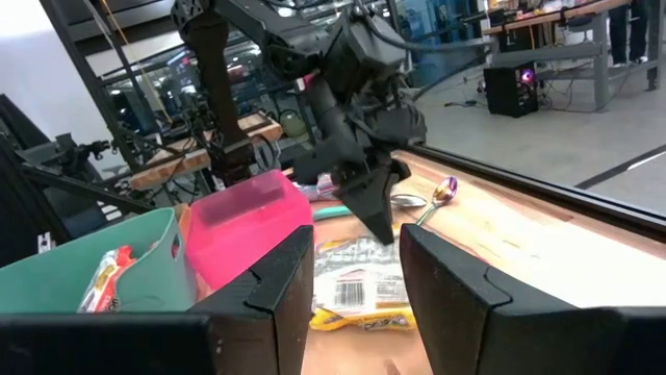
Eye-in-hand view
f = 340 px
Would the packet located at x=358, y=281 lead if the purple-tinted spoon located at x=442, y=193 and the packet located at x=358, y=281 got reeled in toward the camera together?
Yes

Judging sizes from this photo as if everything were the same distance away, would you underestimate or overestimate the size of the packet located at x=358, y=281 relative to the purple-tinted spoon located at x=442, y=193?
Overestimate

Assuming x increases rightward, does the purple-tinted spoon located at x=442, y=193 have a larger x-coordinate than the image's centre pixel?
Yes

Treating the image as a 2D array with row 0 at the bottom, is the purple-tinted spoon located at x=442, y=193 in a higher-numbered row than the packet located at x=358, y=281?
Yes

